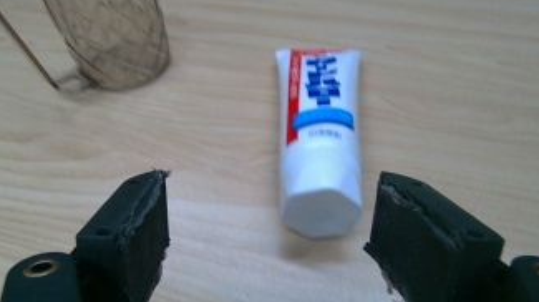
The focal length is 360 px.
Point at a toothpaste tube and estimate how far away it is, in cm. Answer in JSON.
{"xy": [317, 135], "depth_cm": 16.9}
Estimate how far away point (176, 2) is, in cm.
35.3
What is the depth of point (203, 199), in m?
0.20
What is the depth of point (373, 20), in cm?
30.0
